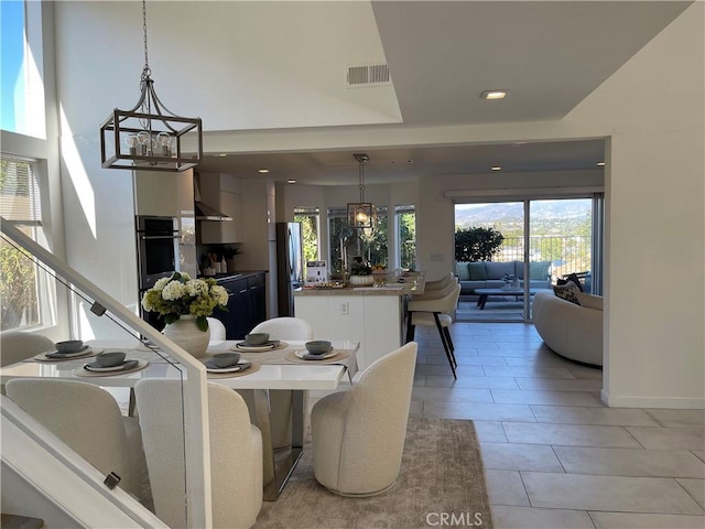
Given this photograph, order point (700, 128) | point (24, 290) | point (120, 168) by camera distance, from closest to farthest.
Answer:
point (24, 290) → point (120, 168) → point (700, 128)

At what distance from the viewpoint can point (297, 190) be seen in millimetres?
10055

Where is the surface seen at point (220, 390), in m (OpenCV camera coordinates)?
(-0.57, 0.55, 2.24)

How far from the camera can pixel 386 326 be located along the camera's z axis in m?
5.31

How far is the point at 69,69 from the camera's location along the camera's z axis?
489cm

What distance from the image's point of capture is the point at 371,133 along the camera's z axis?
15.1 ft

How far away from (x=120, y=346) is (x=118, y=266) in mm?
2819

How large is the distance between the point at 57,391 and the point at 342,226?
8.83 meters

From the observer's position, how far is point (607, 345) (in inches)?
174

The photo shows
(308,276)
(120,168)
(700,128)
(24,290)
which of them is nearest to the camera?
(24,290)

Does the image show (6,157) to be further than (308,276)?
No

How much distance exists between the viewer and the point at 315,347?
301 cm

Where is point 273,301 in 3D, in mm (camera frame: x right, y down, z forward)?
(-1387, 650, 9078)

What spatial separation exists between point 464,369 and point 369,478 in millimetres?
2968

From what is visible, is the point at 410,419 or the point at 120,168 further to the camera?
the point at 410,419

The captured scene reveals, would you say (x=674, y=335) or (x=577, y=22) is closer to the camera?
(x=577, y=22)

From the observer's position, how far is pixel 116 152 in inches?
102

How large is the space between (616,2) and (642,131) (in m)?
2.37

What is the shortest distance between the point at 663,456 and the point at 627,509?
0.85 meters

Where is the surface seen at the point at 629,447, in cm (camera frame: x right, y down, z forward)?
(191, 127, 356)

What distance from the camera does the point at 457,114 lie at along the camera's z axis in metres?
4.04

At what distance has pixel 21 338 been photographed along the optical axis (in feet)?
6.41

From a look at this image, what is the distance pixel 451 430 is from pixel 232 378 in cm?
197
